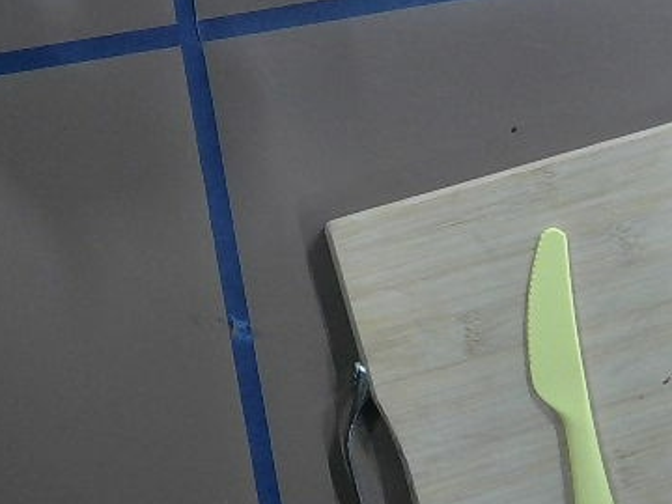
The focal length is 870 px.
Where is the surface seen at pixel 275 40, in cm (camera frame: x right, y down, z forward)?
(-2.7, -9.6, 38.6)

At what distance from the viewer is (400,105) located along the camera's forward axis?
392 mm

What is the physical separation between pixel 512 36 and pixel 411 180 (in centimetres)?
8.0

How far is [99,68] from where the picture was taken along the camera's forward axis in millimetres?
381

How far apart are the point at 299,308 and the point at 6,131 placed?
0.504ft

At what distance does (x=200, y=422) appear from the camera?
392 millimetres

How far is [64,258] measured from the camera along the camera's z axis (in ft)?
1.26

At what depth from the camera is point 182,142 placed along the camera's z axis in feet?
1.26

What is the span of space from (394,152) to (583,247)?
3.64 inches

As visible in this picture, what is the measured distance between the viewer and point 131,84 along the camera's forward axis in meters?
0.38

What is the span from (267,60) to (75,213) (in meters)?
0.11

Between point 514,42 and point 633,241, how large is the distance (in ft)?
0.34

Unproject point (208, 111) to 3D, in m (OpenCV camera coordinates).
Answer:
(-0.058, -0.063, 0.386)

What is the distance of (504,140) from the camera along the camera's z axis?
1.298ft

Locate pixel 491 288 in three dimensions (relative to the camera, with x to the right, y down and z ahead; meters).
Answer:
(0.068, 0.016, 0.387)

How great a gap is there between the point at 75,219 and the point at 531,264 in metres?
0.20

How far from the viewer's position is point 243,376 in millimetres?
393

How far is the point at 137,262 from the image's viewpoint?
38.7 cm
